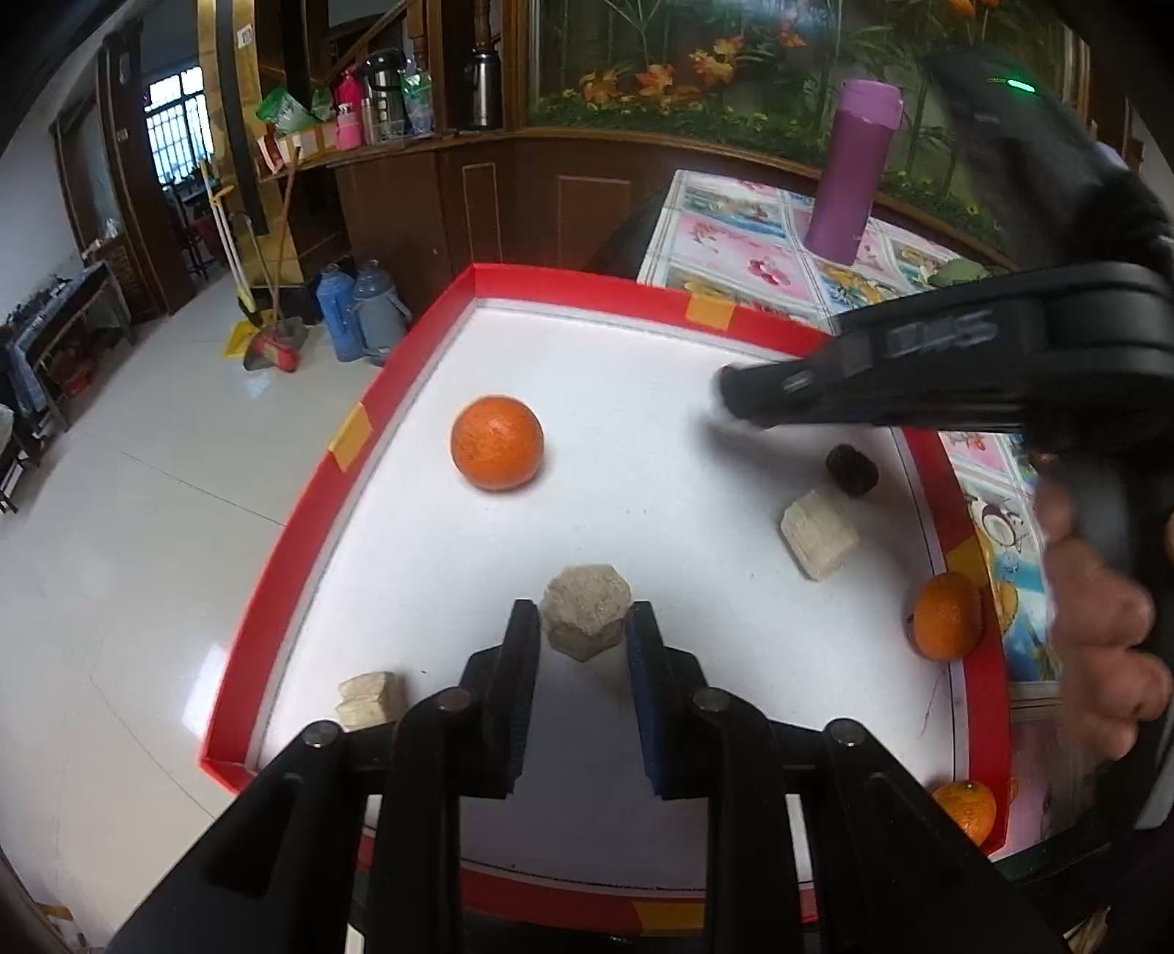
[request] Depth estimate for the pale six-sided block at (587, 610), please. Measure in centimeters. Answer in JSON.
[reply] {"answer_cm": 12.0}
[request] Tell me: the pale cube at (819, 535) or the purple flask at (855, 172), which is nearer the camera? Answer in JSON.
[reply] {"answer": "pale cube"}
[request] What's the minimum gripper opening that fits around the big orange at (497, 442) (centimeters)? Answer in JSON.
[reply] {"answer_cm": 3.3}
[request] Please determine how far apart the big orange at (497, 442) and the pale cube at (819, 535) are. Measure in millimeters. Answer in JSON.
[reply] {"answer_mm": 114}
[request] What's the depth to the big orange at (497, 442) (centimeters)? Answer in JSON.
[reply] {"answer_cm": 14.6}
